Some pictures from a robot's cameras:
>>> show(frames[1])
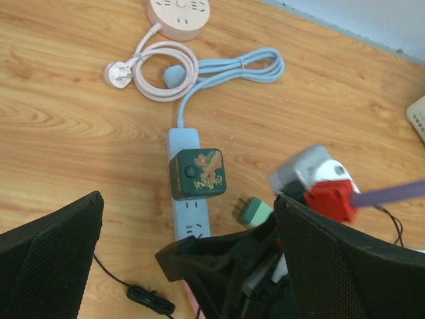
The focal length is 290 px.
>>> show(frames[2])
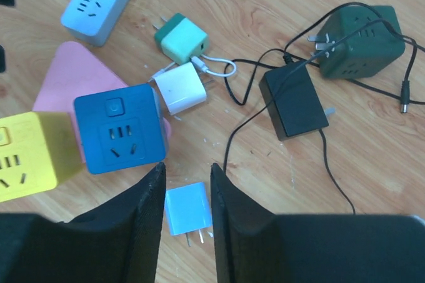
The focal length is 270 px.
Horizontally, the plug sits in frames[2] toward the left.
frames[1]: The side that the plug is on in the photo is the left.
